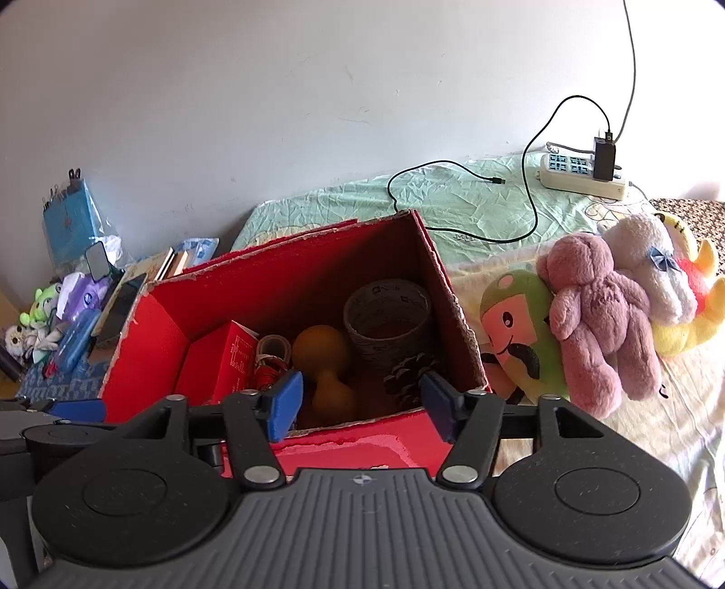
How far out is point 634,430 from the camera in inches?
8.24

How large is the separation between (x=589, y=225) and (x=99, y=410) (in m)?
0.60

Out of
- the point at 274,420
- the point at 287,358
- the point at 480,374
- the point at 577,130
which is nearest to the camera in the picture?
the point at 274,420

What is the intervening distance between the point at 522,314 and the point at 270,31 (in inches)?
23.84

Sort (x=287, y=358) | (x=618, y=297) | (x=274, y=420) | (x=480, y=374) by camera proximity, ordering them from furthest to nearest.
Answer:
1. (x=287, y=358)
2. (x=618, y=297)
3. (x=480, y=374)
4. (x=274, y=420)

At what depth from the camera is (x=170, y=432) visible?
0.07 metres

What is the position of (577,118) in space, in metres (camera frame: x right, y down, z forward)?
(0.455, -0.374, 0.546)

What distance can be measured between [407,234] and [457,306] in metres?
0.12

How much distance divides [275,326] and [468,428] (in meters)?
0.32

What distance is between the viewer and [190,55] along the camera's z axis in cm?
46.5

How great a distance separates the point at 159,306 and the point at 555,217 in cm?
54.4

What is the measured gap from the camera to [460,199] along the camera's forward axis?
0.53 meters

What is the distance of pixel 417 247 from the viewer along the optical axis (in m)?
0.31

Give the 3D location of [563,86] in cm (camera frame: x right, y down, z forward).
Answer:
(40.5, -42.1, 50.5)

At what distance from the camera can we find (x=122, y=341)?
0.824 ft

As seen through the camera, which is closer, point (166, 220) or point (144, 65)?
point (144, 65)

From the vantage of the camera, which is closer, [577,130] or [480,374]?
[480,374]

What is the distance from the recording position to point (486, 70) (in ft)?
1.65

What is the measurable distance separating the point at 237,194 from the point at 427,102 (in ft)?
1.44

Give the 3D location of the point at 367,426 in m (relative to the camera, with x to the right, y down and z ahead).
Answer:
(0.001, 0.067, 0.160)

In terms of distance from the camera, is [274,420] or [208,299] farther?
[208,299]

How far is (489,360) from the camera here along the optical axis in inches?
11.83

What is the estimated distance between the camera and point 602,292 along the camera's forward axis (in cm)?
21.4
